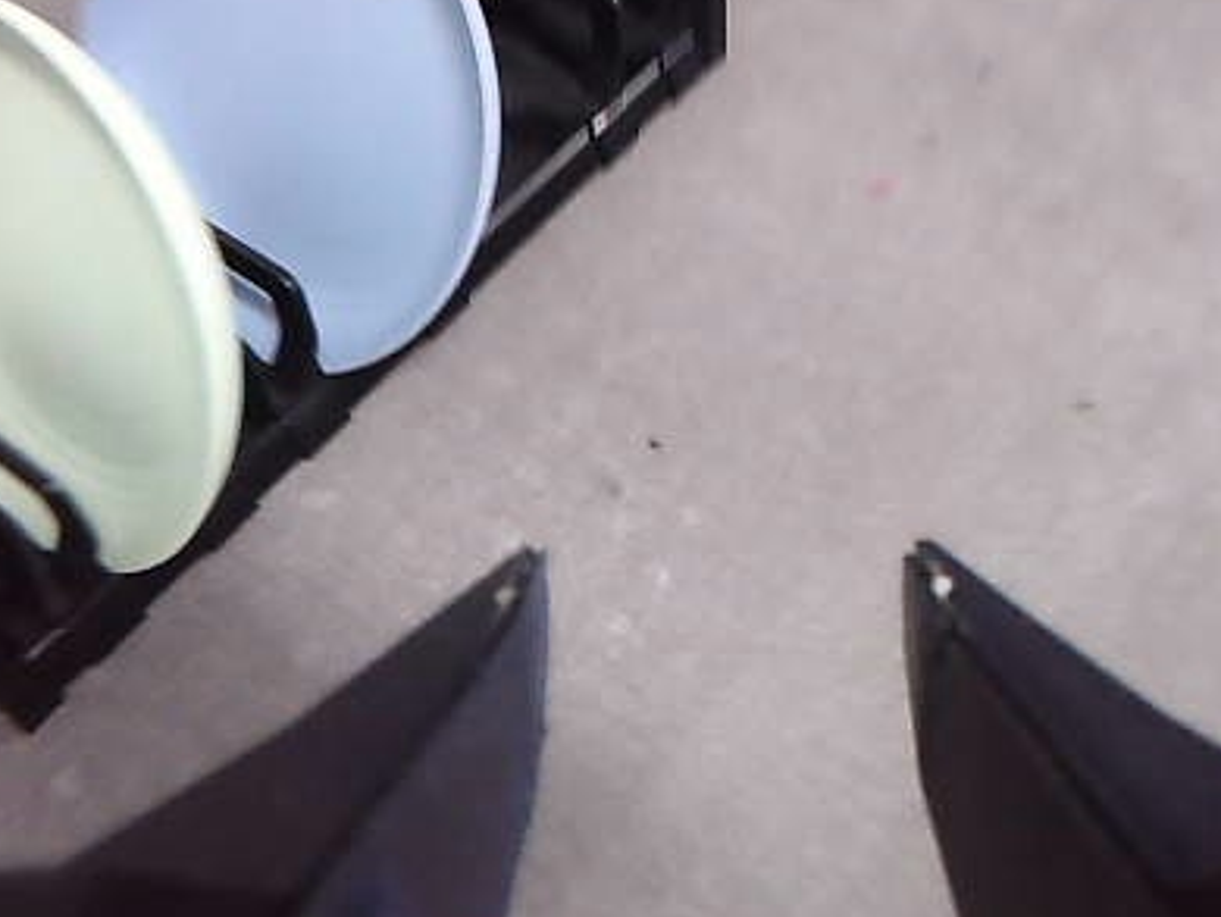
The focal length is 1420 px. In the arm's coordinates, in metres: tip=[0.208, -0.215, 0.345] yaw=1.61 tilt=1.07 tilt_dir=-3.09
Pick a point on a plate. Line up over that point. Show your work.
Plate: at (17, 233)
Where the gripper would land: below the image
Offset right in the image ≈ -0.242 m
Offset up in the image ≈ 0.263 m
Image right, in the arm's axes = (cos(yaw), sin(yaw)) = (cos(1.61), sin(1.61)) = (-0.039, 0.999)
Image up, in the arm's axes = (-sin(yaw), cos(yaw)) = (-0.999, -0.039)
Move = offset right × image right + offset up × image up = -0.242 × (-0.039, 0.999) + 0.263 × (-0.999, -0.039) = (-0.253, -0.252) m
Target = tip + move = (0.208, -0.215) + (-0.253, -0.252) = (-0.045, -0.467) m
Length of the move = √((-0.253)² + (-0.252)²) = 0.357 m
Lined up already (within 0.02 m)? 0.357 ≥ 0.02, so no
